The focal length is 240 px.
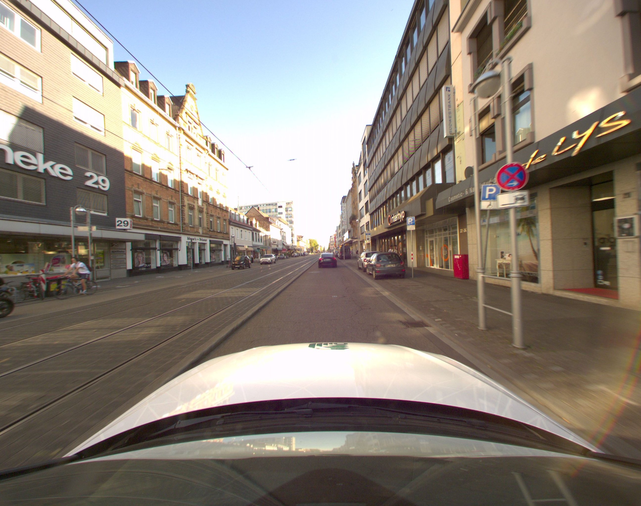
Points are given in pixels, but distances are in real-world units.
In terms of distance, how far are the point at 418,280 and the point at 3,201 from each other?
21482mm

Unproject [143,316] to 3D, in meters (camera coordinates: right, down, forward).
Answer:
(-4.58, 1.61, 6.03)

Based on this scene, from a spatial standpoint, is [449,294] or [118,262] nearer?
[449,294]

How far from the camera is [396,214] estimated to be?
15692 millimetres

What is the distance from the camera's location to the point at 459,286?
359 inches

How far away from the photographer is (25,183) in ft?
44.4

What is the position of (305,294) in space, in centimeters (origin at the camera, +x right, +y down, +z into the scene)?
(-71, 157, 879)

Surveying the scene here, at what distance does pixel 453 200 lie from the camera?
29.5 feet

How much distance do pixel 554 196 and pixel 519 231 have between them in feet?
6.52

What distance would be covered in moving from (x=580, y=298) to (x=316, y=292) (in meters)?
7.42

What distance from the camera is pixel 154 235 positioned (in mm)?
23198

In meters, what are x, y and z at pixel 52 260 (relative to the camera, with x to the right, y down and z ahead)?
(-16.91, 0.54, 14.85)

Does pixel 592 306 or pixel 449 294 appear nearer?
pixel 592 306

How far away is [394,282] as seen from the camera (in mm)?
11330

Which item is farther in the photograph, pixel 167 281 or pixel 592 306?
pixel 167 281

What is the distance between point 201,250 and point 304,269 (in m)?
19.2

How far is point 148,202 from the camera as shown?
893 inches

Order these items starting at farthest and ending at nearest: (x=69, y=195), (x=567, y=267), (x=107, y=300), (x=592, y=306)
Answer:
(x=69, y=195) > (x=107, y=300) > (x=567, y=267) > (x=592, y=306)

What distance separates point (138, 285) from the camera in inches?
599

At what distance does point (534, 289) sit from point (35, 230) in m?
22.2

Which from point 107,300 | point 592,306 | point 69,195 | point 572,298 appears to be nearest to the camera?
point 592,306

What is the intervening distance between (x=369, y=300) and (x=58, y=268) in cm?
1969

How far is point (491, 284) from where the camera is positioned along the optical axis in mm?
8926
